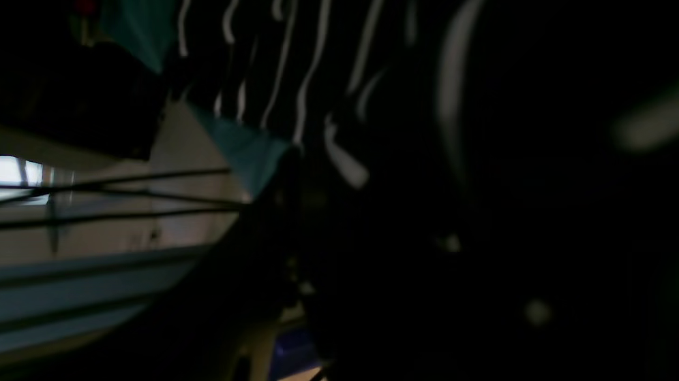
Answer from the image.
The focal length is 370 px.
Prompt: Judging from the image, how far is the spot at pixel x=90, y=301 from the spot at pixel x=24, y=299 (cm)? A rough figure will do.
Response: 3 cm

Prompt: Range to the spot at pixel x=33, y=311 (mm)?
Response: 195 mm

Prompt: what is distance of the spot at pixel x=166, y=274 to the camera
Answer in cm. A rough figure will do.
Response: 25 cm

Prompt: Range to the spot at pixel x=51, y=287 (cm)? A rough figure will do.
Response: 21 cm

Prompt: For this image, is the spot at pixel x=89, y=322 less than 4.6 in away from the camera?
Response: no

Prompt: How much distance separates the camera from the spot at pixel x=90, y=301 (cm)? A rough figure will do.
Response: 21 cm

